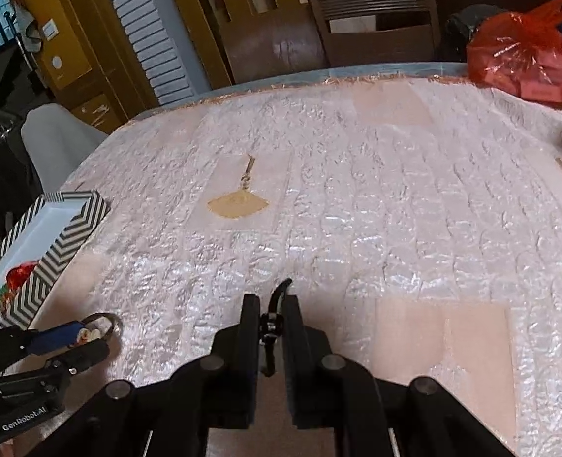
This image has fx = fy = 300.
[request] which one is more distant the spot at (523, 210) or the chair at (377, 21)
[reply] the chair at (377, 21)
[request] Is the distance from the camera to the spot at (92, 363) greater than the distance to the zigzag-patterned tray at (57, 243)?
[reply] no
[request] Quick one: depth of the spot at (380, 346)? No need to be exact. Spell it out.
[reply] seventeen centimetres
[request] How far does the spot at (55, 235) sit from the chair at (377, 21)? No need to be exact. Spell it out.
[reply] one hundred fourteen centimetres
